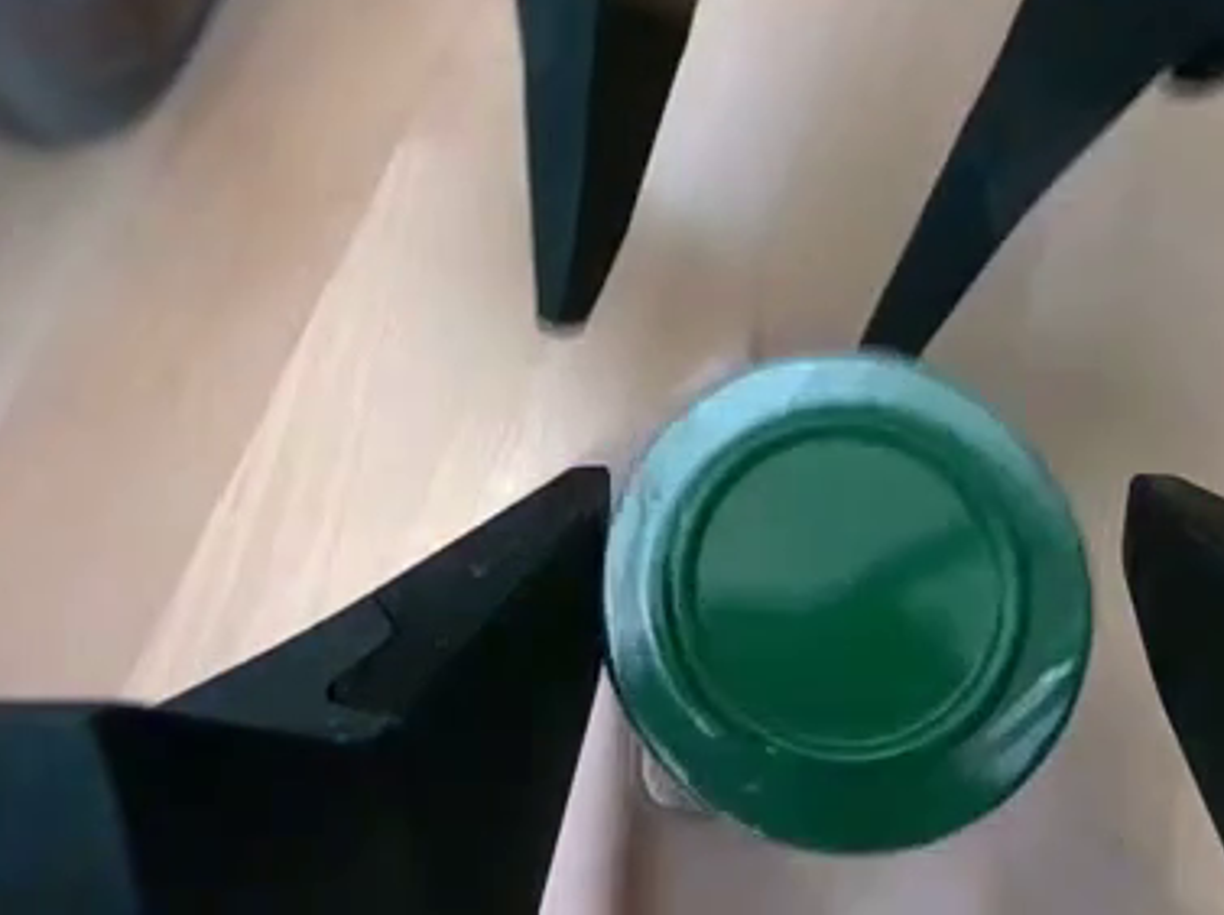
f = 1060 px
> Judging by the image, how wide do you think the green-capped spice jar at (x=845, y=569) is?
0.041 m
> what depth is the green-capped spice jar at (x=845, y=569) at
0.089 m
